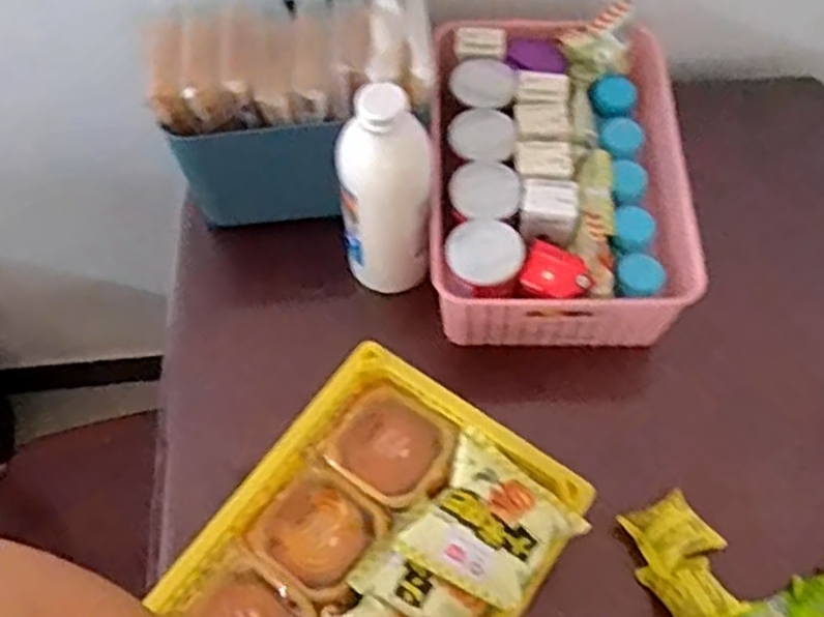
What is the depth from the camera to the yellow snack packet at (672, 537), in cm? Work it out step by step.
Edges: (616, 517), (726, 545)
Actual size across the view ≈ 9.6 cm
Apparent size = sqrt((726 - 616)^2 + (545 - 517)^2) = 114 px
Focal length ≈ 810 px
Distance = focal length * actual size / apparent size = 810 * 9.6 / 114 = 68.2 cm
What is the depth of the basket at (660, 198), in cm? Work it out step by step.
Edges: (568, 20), (568, 345)
Actual size across the view ≈ 32.5 cm
Apparent size = 345 - 20 = 325 px
Distance = focal length * actual size / apparent size = 810 * 32.5 / 325 = 81.0 cm
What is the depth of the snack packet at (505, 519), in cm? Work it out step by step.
Edges: (462, 429), (587, 532)
Actual size across the view ≈ 12.0 cm
Apparent size = sqrt((587 - 462)^2 + (532 - 429)^2) = 162 px
Distance = focal length * actual size / apparent size = 810 * 12.0 / 162 = 60.0 cm
